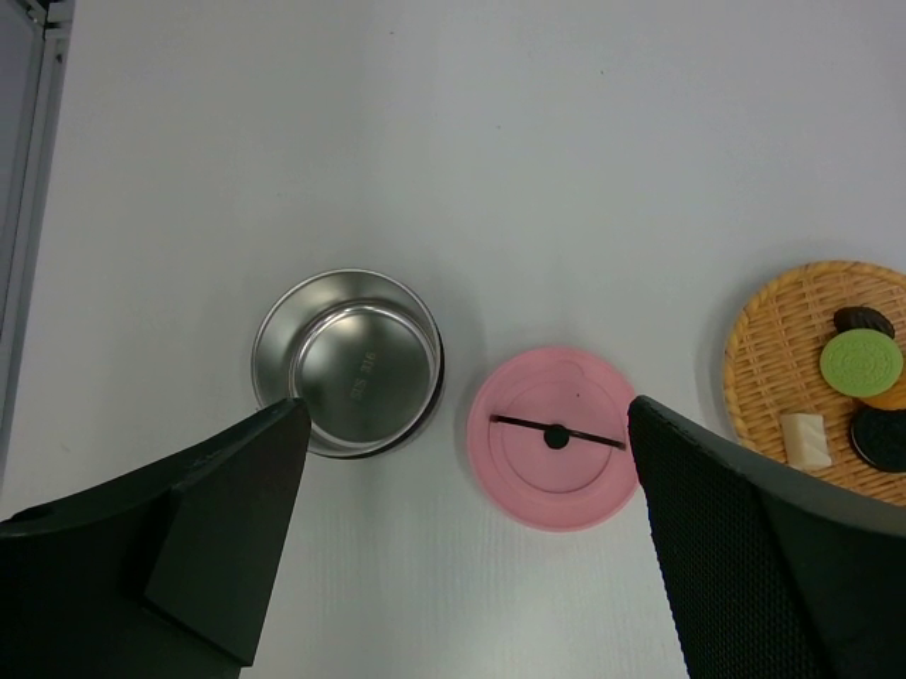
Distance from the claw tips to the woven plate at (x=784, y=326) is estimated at 32.7 centimeters.
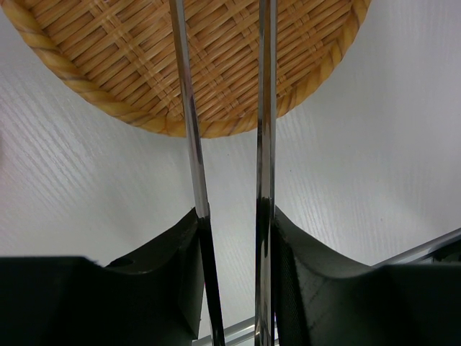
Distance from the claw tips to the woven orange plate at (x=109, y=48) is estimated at 10.2 centimeters.
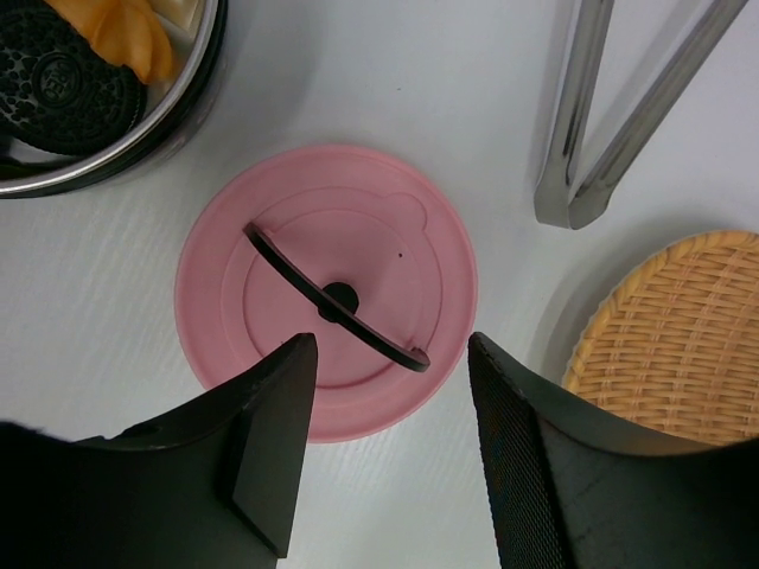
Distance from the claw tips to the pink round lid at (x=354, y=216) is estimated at 5.6 centimeters.
